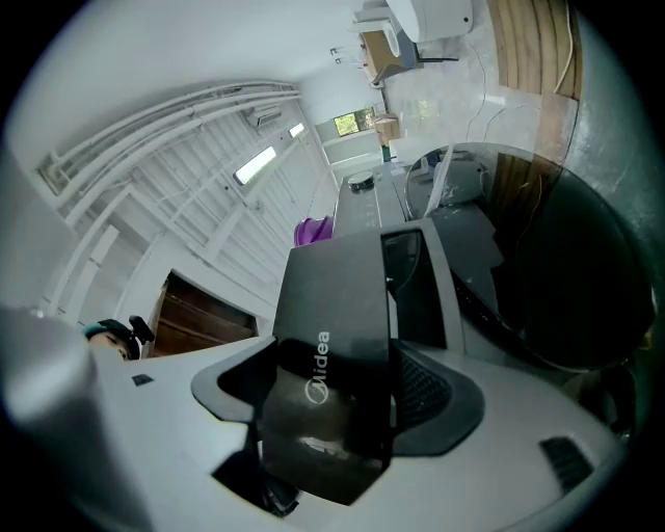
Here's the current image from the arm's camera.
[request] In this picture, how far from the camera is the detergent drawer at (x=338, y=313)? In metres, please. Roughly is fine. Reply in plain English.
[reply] The distance from the camera to the detergent drawer at (x=338, y=313) comes out to 0.1 m.
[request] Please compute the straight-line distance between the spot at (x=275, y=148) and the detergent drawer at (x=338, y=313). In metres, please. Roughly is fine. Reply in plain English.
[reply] distance from the spot at (x=275, y=148) to the detergent drawer at (x=338, y=313) is roughly 3.9 m
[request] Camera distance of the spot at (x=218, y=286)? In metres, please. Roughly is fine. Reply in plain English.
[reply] The distance between the lens and the spot at (x=218, y=286) is 1.4 m.
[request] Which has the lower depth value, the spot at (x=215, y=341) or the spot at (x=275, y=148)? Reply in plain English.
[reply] In this photo, of the spot at (x=215, y=341) and the spot at (x=275, y=148), the one closer to the camera is the spot at (x=215, y=341).
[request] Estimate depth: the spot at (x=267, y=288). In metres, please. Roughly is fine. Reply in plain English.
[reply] The picture puts the spot at (x=267, y=288) at a depth of 2.4 m.
